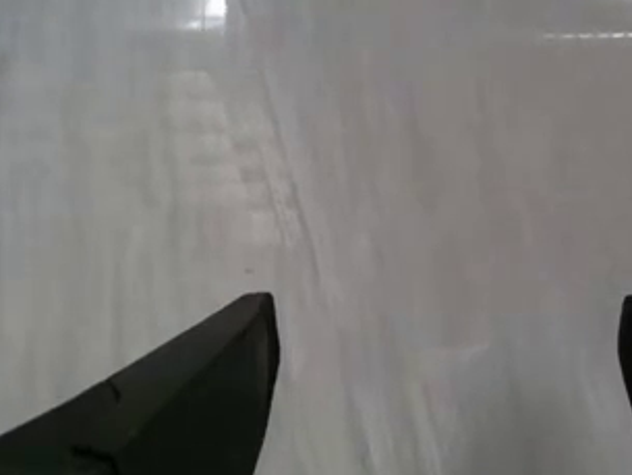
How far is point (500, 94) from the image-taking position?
0.161m

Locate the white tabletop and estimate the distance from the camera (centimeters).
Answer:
(411, 160), 14.4 centimeters

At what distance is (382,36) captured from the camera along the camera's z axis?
163 mm

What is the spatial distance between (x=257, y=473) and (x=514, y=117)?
0.102 m

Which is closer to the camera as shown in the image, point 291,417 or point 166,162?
point 291,417

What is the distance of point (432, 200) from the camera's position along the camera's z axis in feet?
0.456

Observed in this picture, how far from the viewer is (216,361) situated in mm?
82

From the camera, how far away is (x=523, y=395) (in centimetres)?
12.0

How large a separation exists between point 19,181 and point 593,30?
0.501ft

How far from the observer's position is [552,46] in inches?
6.91

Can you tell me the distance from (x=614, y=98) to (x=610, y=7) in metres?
0.040

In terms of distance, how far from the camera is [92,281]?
0.115 metres

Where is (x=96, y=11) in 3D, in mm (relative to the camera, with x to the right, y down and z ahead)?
(-46, -48, 147)

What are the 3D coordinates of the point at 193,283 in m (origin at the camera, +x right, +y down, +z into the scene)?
(-0.021, 0.008, 0.119)

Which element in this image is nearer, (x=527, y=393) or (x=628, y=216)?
(x=527, y=393)

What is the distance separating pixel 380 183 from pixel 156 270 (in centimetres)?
4.8

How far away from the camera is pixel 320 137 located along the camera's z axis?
0.465ft

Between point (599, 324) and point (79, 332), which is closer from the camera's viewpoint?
point (79, 332)
